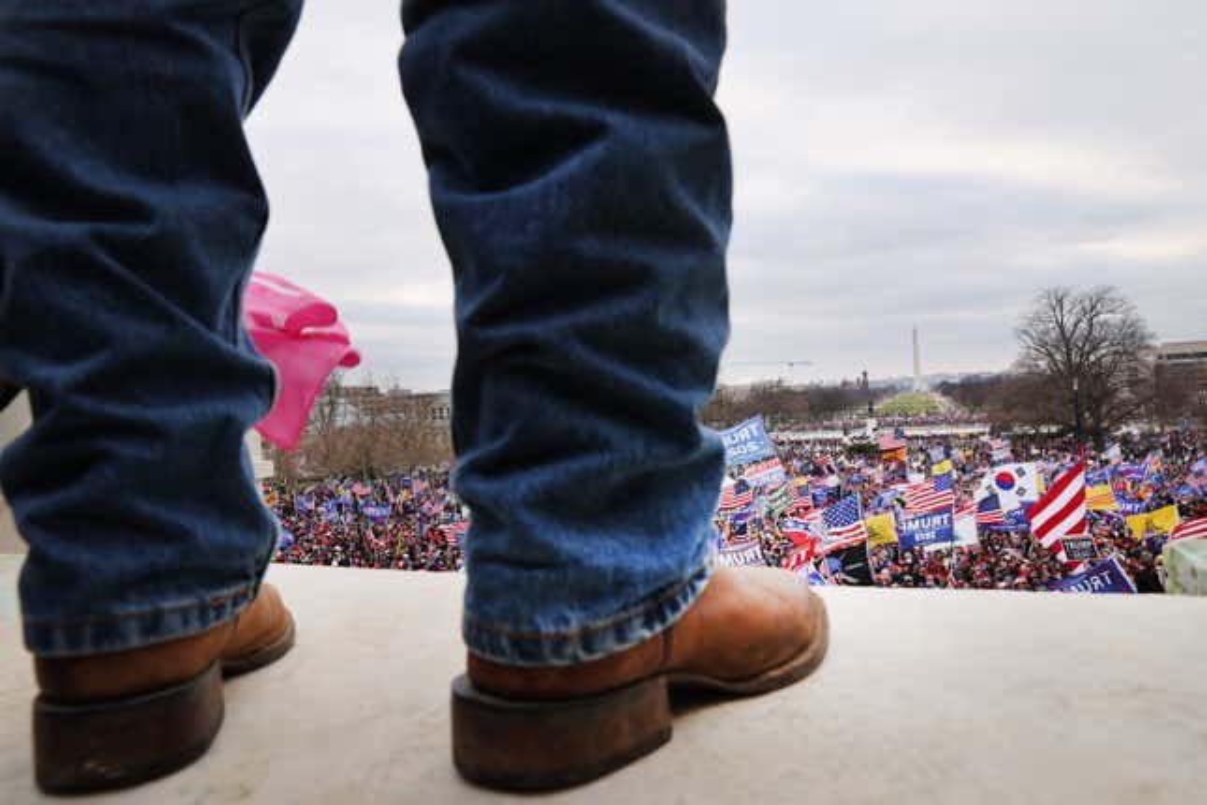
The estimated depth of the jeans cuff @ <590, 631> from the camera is 564 mm.
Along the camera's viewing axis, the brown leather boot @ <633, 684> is 590 mm out.
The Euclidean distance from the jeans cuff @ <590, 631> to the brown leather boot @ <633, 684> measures 49 mm.
